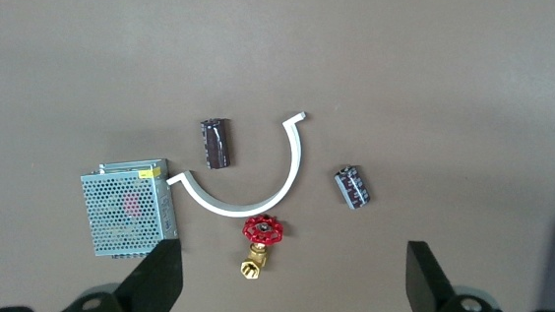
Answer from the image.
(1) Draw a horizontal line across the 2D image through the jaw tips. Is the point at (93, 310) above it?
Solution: Nope
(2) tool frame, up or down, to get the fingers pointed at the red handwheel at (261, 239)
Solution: Down
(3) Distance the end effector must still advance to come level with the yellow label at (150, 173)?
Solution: 31.0 cm
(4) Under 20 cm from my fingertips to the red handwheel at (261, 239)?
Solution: Nope
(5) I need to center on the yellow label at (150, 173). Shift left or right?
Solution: Left
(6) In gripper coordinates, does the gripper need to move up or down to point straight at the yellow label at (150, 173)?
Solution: Down
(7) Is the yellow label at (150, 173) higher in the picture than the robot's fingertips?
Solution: Yep
